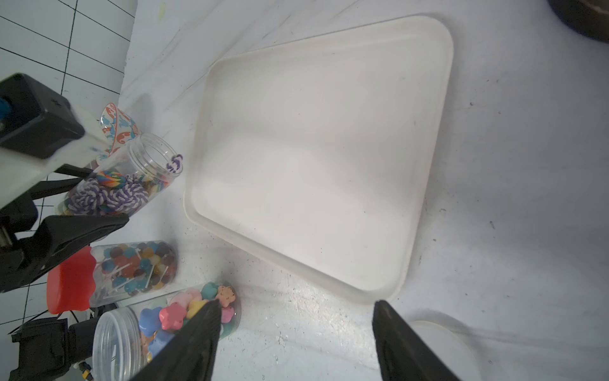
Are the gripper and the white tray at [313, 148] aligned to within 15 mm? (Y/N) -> N.
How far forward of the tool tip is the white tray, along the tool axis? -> 152 mm.
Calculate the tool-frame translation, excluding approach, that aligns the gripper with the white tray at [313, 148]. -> Right by 16 mm and up by 26 mm.
